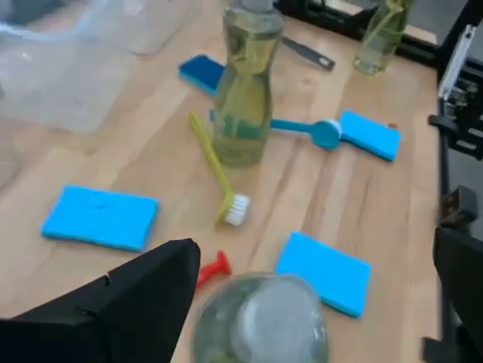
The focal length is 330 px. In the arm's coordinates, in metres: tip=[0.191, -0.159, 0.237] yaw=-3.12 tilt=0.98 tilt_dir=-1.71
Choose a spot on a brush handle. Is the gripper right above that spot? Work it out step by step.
Brush handle: pixel (203, 137)
Going straight down, the gripper lands at: (234, 352)
Offset right in the picture ≈ -0.065 m
Offset up in the picture ≈ 0.266 m
Picture right, in the arm's axes = (cos(yaw), sin(yaw)) = (cos(-3.12), sin(-3.12)) = (-1.000, -0.022)
Picture up, in the arm's axes = (-sin(yaw), cos(yaw)) = (0.022, -1.000)
Move = offset right × picture right + offset up × picture up = -0.065 × (-1.000, -0.022) + 0.266 × (0.022, -1.000) = (0.071, -0.265) m
Goal = tip + move = (0.191, -0.159) + (0.071, -0.265) = (0.262, -0.424) m
Distance to move = √(0.071² + (-0.265)²) = 0.274 m
Lined up (within 0.02 m)? 0.274 ≥ 0.02, so no
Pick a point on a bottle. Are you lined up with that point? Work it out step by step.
Bottle: pixel (253, 20)
Going straight down, the gripper lands at: (234, 352)
Offset right in the picture ≈ -0.024 m (measured in the arm's xy plane; from this camera angle, the point appears right of the landing spot)
Offset up in the picture ≈ 0.253 m
Picture right, in the arm's axes = (cos(yaw), sin(yaw)) = (cos(-3.12), sin(-3.12)) = (-1.000, -0.022)
Picture up, in the arm's axes = (-sin(yaw), cos(yaw)) = (0.022, -1.000)
Move = offset right × picture right + offset up × picture up = -0.024 × (-1.000, -0.022) + 0.253 × (0.022, -1.000) = (0.030, -0.252) m
Goal = tip + move = (0.191, -0.159) + (0.030, -0.252) = (0.221, -0.411) m
Distance to move = √(0.030² + (-0.252)²) = 0.254 m
Lined up (within 0.02 m)? 0.254 ≥ 0.02, so no
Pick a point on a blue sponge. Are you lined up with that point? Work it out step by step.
Blue sponge: pixel (98, 217)
Going straight down, the gripper lands at: (234, 352)
Offset right in the picture ≈ -0.158 m
Offset up in the picture ≈ 0.124 m
Picture right, in the arm's axes = (cos(yaw), sin(yaw)) = (cos(-3.12), sin(-3.12)) = (-1.000, -0.022)
Picture up, in the arm's axes = (-sin(yaw), cos(yaw)) = (0.022, -1.000)
Move = offset right × picture right + offset up × picture up = -0.158 × (-1.000, -0.022) + 0.124 × (0.022, -1.000) = (0.161, -0.121) m
Goal = tip + move = (0.191, -0.159) + (0.161, -0.121) = (0.352, -0.280) m
Distance to move = √(0.161² + (-0.121)²) = 0.201 m
Lined up (within 0.02 m)? 0.201 ≥ 0.02, so no
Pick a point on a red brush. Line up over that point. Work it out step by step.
Red brush: pixel (218, 267)
Going straight down, the gripper lands at: (234, 352)
Offset right in the picture ≈ -0.024 m
Offset up in the picture ≈ 0.078 m
Picture right, in the arm's axes = (cos(yaw), sin(yaw)) = (cos(-3.12), sin(-3.12)) = (-1.000, -0.022)
Picture up, in the arm's axes = (-sin(yaw), cos(yaw)) = (0.022, -1.000)
Move = offset right × picture right + offset up × picture up = -0.024 × (-1.000, -0.022) + 0.078 × (0.022, -1.000) = (0.026, -0.077) m
Goal = tip + move = (0.191, -0.159) + (0.026, -0.077) = (0.217, -0.236) m
Distance to move = √(0.026² + (-0.077)²) = 0.081 m
Lined up before moving (within 0.02 m)? 0.081 ≥ 0.02, so no
